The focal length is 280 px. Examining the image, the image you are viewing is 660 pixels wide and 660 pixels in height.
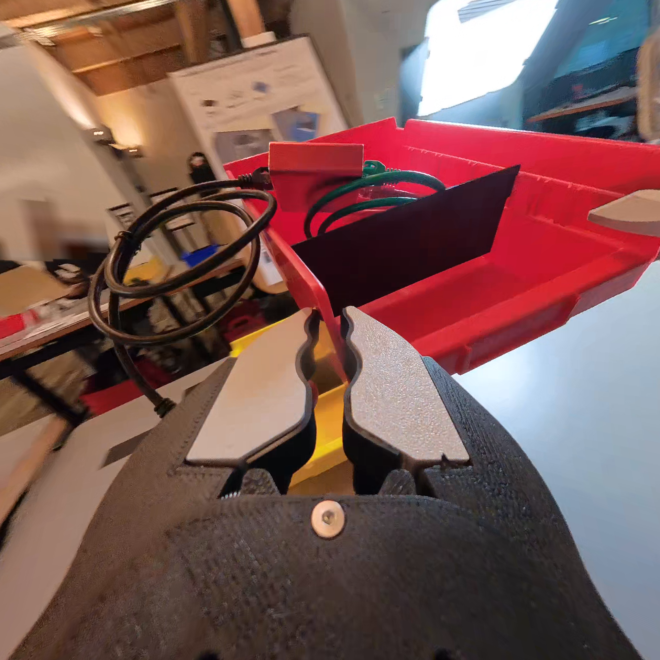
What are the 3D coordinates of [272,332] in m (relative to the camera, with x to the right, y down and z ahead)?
(-0.022, 0.001, 0.106)

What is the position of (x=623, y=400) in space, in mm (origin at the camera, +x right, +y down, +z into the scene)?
(359, 87, 339)

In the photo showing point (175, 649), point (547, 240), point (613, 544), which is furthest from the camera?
point (613, 544)

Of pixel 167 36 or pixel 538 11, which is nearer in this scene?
pixel 538 11

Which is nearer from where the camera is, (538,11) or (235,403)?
(235,403)

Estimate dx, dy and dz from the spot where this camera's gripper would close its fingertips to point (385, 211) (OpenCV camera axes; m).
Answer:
(0.037, -0.068, 0.037)

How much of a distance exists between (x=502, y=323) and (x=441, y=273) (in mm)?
121

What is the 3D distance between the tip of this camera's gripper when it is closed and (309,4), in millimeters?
5819

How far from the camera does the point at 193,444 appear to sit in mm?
66

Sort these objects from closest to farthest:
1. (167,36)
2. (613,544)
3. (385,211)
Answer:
(385,211), (613,544), (167,36)

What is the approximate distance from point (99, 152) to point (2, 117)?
2.680 feet

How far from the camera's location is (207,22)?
3696mm

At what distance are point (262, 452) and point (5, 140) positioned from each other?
519.5 cm

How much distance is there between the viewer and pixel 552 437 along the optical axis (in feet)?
1.084

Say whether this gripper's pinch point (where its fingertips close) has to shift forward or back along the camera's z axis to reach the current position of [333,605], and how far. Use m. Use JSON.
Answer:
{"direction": "back", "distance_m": 0.104}

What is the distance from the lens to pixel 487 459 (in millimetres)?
64

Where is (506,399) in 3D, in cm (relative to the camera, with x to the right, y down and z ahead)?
(24.7, 9.7, 38.7)

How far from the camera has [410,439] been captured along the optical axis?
0.068 m

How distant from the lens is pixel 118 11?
2.963m

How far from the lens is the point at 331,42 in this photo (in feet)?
12.746

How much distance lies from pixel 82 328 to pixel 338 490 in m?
1.934

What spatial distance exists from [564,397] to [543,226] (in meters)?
0.273

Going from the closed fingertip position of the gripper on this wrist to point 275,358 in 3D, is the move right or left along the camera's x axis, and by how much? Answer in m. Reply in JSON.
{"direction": "left", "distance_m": 0.018}

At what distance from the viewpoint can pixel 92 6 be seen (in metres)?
2.922

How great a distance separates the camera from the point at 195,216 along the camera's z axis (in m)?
2.469

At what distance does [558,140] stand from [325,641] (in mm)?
277

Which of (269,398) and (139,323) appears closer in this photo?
(269,398)
